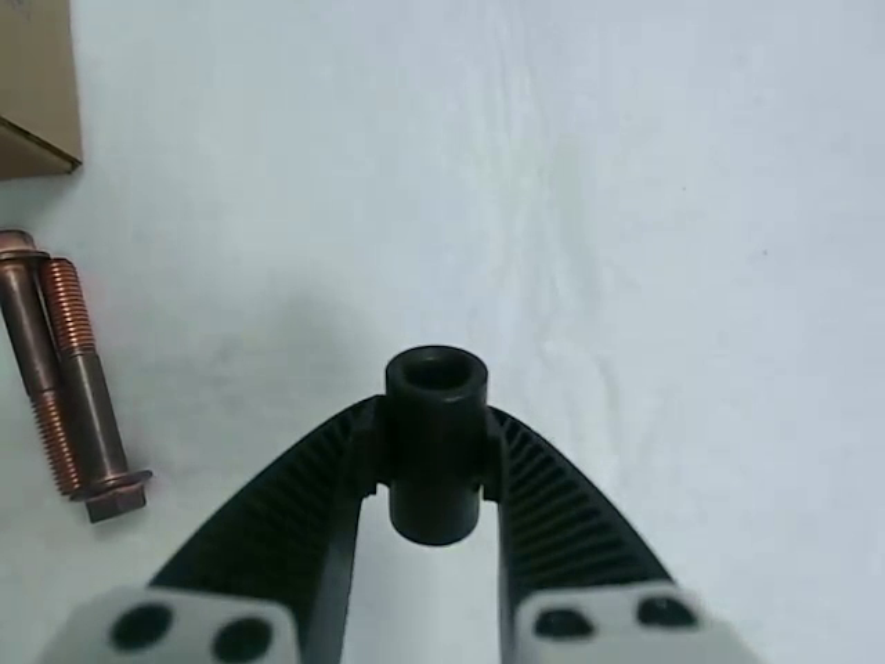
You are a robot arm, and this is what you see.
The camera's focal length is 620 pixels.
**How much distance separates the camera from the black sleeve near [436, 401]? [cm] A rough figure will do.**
12 cm

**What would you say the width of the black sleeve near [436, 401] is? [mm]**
24 mm

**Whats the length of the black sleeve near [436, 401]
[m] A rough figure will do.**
0.04 m

